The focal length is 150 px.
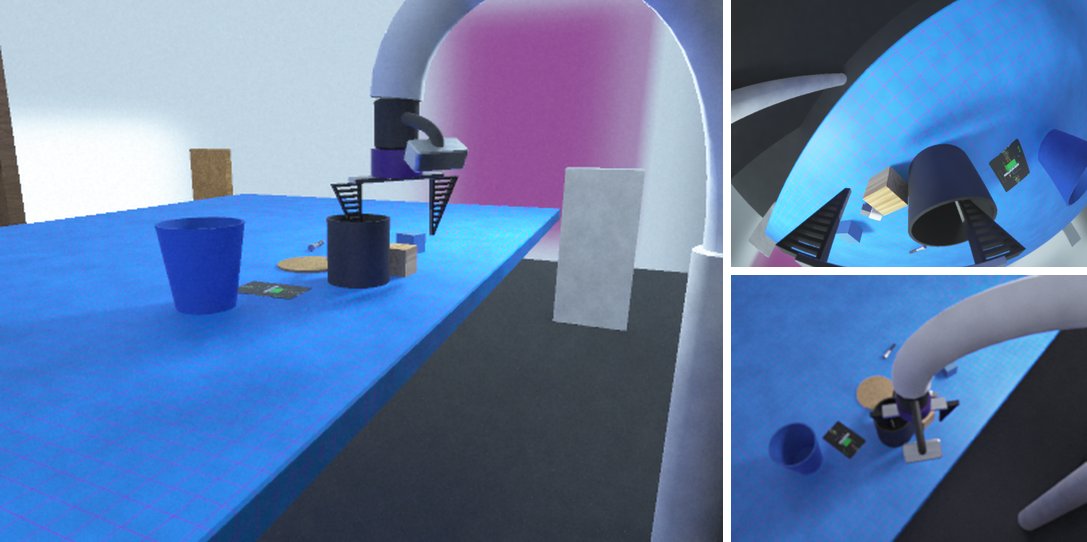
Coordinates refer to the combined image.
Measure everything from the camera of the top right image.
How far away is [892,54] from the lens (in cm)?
12.9

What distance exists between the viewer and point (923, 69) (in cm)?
13.4

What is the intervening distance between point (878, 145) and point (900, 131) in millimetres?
31

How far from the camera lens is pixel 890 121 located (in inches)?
6.09

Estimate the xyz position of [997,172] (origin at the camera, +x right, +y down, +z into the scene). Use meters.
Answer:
(0.127, 0.052, 0.180)

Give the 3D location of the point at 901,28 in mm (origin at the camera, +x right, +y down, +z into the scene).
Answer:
(-42, -717, 835)

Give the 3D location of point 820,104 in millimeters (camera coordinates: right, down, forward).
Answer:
(-697, -243, 1027)

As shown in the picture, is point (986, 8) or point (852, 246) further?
point (852, 246)

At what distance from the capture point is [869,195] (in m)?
0.15

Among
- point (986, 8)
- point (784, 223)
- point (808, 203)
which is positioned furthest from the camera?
point (784, 223)

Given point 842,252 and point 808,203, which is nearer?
point 808,203

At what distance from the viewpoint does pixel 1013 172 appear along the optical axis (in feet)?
0.59

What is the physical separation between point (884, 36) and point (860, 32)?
222 millimetres

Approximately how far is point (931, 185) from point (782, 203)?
345mm

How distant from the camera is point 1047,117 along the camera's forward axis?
0.488 feet

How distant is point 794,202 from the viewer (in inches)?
8.46

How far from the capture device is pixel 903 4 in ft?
2.25

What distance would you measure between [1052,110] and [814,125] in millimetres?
1396

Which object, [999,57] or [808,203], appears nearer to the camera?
[999,57]

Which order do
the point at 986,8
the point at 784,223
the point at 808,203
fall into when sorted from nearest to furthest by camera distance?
the point at 986,8 → the point at 808,203 → the point at 784,223

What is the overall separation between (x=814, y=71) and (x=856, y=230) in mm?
780

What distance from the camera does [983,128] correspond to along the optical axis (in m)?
0.16

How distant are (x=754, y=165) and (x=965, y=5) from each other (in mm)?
2691
